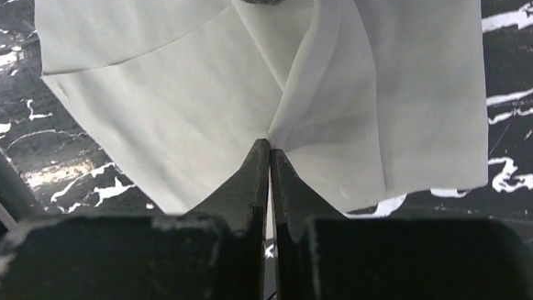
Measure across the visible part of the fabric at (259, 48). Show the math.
Real span ≈ 17.9 cm
Edges: (41, 48), (481, 48)
Span in pixels = 481 - 41 = 440 px
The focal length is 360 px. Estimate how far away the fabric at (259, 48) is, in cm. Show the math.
Depth = focal length · real span / span in pixels = 360 · 17.9 / 440 = 14.6 cm
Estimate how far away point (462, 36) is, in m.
0.142
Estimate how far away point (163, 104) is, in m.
0.156
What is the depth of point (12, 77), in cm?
15.1
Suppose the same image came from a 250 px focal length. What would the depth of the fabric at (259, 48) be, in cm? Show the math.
Depth = focal length · real span / span in pixels = 250 · 17.9 / 440 = 10.2 cm
